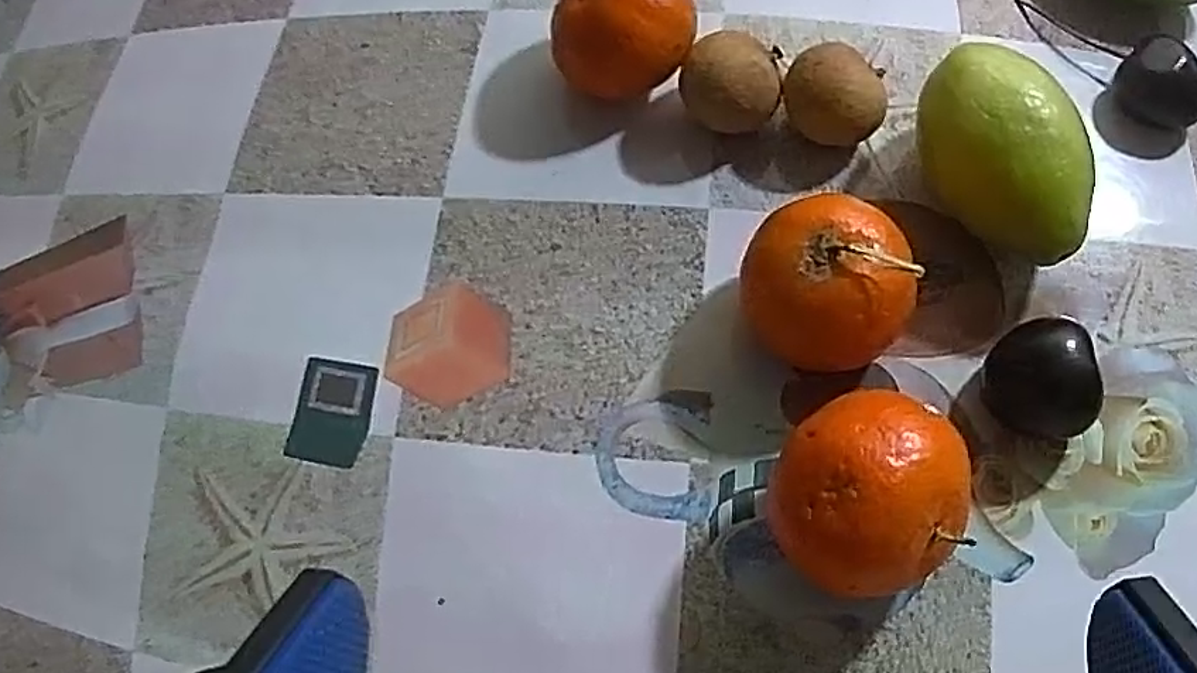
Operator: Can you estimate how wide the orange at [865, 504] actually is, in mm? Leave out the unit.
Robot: 38
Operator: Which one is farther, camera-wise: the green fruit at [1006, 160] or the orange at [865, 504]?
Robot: green fruit
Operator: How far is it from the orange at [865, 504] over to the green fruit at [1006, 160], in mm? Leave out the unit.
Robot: 81
